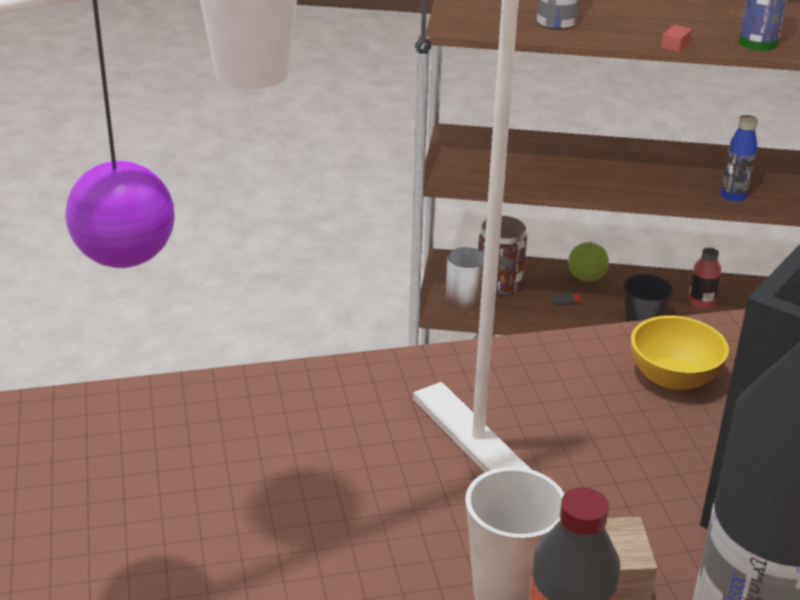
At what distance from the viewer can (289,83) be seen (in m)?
3.781

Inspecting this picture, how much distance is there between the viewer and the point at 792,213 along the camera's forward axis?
208.2cm

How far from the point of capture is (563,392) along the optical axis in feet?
3.782

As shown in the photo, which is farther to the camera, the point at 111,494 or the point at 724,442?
the point at 111,494

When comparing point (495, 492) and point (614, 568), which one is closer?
point (614, 568)

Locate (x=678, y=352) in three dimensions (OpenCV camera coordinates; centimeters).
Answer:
(26.3, 5.0, 119.4)

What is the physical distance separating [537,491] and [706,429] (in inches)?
10.02

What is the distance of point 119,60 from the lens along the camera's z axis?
12.772 ft

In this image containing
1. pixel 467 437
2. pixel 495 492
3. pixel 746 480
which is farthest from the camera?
pixel 467 437

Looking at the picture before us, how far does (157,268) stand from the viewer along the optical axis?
2921 mm

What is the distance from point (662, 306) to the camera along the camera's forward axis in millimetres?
2220

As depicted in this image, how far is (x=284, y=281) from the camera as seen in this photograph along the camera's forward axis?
9.473 ft

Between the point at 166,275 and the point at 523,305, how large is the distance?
956 mm

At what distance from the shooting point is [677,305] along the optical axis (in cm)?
233.4

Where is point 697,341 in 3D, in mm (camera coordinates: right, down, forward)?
(279, 39, 1188)

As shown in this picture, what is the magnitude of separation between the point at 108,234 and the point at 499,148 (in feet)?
1.003

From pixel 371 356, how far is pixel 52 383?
60.15 inches
